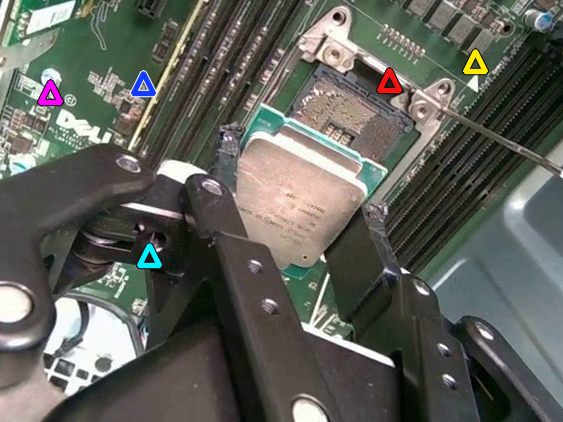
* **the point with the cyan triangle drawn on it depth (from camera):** 10.9 cm
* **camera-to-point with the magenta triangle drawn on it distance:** 19.6 cm
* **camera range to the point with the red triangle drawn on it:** 19.9 cm
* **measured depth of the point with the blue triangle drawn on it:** 19.6 cm
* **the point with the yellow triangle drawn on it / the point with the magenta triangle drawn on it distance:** 18.3 cm
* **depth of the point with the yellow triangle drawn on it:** 19.8 cm
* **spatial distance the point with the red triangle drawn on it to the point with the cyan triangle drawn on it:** 13.5 cm
